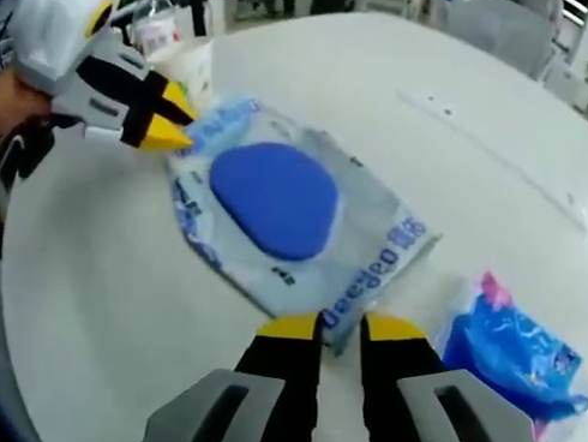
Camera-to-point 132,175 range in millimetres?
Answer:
210 millimetres
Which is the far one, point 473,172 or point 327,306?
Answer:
Point 473,172
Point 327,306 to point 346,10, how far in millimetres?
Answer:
3638 millimetres
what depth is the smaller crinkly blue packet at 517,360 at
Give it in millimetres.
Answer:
85 millimetres
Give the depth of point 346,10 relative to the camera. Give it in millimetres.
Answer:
2421 millimetres
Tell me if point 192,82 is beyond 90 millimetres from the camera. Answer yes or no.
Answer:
Yes
